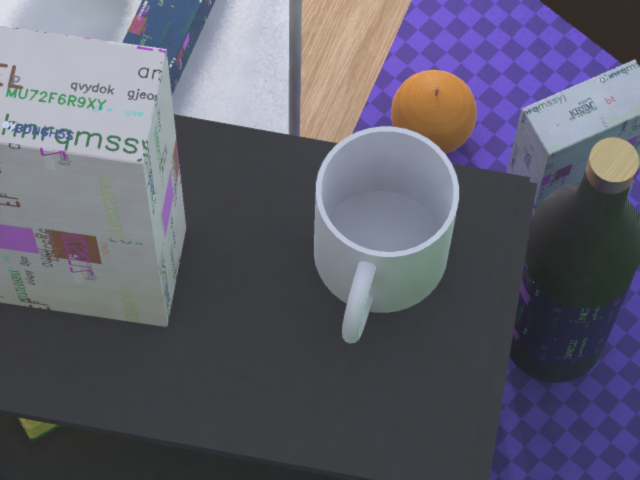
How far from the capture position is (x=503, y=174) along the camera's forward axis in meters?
1.226

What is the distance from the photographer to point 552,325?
1.393 metres

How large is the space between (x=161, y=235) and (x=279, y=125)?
0.480 metres

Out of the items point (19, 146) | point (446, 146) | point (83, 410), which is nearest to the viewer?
point (19, 146)

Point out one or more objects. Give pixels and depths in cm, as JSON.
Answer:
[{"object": "mug", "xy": [383, 213], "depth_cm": 121.0}]

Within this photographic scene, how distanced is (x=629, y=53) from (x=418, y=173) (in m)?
1.048

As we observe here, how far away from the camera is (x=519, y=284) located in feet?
3.928

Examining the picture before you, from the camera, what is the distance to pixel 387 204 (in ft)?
3.978

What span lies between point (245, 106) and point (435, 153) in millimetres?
449

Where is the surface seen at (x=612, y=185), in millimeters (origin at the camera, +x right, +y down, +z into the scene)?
(177, -33, 1229)

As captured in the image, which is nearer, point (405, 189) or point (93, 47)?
point (93, 47)

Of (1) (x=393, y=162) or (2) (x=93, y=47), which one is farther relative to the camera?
(1) (x=393, y=162)

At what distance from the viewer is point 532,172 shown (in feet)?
4.662

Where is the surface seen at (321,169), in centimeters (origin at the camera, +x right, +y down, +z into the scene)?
(0.1, -3.9, 113.2)

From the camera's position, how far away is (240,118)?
1.564 meters

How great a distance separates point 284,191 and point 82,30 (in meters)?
0.430

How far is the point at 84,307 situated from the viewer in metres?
1.174

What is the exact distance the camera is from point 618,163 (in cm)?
123.0
